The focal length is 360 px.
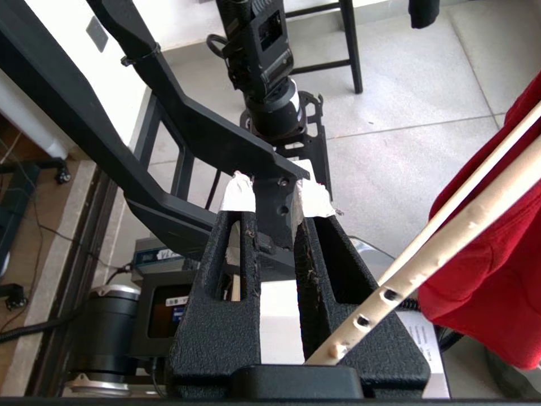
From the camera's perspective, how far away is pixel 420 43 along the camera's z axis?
1.427m

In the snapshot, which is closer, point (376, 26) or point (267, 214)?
point (267, 214)

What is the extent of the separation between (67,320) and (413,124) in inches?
47.78

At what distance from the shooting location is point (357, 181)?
1.125m

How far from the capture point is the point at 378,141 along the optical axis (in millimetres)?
1193

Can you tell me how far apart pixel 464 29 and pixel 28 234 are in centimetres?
175.6

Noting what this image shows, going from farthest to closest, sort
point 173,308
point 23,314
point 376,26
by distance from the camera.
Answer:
point 376,26 → point 23,314 → point 173,308

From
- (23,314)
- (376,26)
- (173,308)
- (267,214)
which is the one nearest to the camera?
(267,214)

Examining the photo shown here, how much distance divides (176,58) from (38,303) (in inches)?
47.42

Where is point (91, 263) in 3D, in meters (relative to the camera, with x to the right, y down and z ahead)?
(-0.571, 0.193, 1.126)

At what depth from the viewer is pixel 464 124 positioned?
1.172 m

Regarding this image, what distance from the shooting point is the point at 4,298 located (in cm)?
104.1

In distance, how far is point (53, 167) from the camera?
1.339m

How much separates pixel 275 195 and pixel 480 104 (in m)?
1.177

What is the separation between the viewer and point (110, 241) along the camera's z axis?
117.0 cm

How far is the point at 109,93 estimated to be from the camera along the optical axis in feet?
4.122

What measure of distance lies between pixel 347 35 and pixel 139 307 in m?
1.024

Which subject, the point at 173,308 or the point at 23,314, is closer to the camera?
the point at 173,308

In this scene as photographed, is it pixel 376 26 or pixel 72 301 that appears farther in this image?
pixel 376 26

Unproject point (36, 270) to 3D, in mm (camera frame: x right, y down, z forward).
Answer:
(-758, 219, 1130)

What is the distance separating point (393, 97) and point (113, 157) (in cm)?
127.9

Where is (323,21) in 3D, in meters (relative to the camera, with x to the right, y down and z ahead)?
(0.226, -0.778, 1.583)

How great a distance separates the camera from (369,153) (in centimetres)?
117.3
